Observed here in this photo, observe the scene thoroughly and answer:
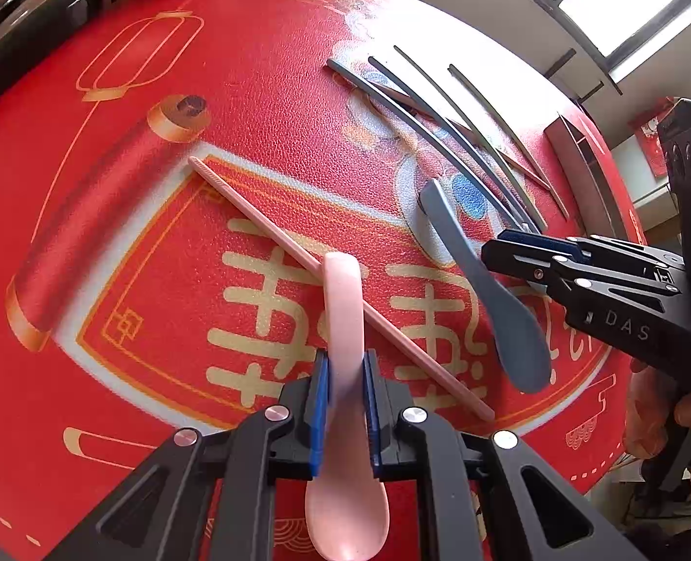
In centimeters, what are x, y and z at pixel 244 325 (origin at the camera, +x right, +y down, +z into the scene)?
(-4.4, 2.0, 12.5)

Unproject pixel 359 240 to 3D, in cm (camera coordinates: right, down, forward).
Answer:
(0.7, -2.1, 15.7)

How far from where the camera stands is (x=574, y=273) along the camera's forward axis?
99mm

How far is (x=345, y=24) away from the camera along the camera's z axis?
23.7 centimetres

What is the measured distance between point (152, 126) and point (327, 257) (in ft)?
0.443

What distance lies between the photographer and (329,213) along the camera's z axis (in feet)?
0.512

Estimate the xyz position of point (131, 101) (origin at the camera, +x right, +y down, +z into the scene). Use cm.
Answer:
(-14.0, -11.7, 13.2)

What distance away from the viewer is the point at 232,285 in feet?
0.420

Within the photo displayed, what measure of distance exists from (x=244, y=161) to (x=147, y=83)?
11.0 centimetres

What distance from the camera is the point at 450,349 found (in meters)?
0.158

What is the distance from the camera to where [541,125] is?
333 millimetres

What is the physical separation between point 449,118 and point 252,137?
16.8 centimetres

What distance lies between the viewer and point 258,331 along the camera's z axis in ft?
0.414

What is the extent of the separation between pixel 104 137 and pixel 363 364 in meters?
0.193

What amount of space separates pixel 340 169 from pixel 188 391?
0.466 ft

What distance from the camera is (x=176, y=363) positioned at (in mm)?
109

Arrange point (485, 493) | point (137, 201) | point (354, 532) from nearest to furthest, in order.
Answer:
point (485, 493), point (354, 532), point (137, 201)

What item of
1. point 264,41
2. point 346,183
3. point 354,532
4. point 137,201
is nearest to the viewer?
point 354,532

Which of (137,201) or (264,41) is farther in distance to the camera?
(264,41)

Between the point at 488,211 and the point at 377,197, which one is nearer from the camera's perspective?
the point at 377,197

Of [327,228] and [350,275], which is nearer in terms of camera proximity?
[350,275]

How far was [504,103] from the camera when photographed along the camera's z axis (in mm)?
300

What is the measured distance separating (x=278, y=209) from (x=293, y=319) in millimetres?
56
